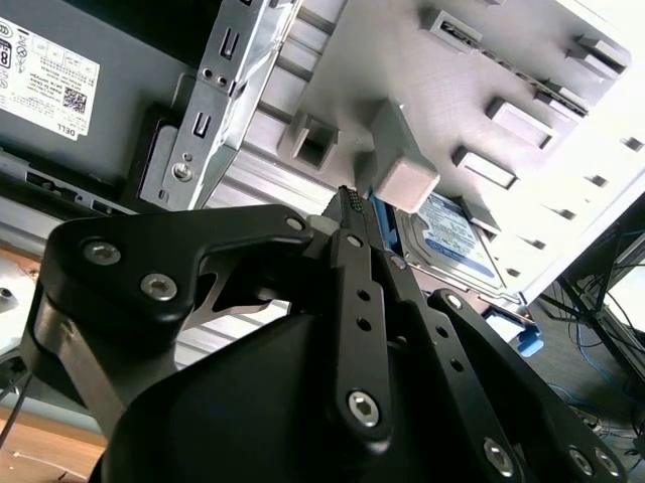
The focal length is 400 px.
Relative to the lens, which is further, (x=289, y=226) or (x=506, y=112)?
(x=506, y=112)

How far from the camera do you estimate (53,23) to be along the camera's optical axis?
0.564 feet

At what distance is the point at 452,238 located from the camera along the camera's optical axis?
0.963ft

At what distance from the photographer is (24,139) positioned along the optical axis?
0.200m

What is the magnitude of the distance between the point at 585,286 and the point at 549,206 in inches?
42.16

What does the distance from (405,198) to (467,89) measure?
15.6cm

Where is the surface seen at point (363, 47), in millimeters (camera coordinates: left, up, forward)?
(-33, 149, 310)

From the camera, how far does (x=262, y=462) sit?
0.056m

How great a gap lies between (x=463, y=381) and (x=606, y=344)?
4.302ft

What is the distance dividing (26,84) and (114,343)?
179mm

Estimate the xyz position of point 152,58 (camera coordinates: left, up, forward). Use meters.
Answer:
(0.076, 0.081, 0.178)

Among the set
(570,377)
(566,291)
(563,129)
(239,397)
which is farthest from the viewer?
(570,377)

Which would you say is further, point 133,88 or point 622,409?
point 622,409

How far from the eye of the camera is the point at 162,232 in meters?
0.086

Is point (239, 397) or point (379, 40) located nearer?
point (239, 397)

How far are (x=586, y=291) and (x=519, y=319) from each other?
117.2 cm

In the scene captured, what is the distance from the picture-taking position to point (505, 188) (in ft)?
1.161

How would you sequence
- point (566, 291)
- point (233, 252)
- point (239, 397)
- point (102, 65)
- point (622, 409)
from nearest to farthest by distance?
point (239, 397) → point (233, 252) → point (102, 65) → point (566, 291) → point (622, 409)

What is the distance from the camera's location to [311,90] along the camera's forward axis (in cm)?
32.8

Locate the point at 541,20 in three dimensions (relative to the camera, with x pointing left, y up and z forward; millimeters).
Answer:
(-164, 162, 293)

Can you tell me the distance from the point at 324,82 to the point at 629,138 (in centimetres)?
27.0

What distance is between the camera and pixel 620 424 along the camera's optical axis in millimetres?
1831

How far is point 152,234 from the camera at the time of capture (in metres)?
0.085
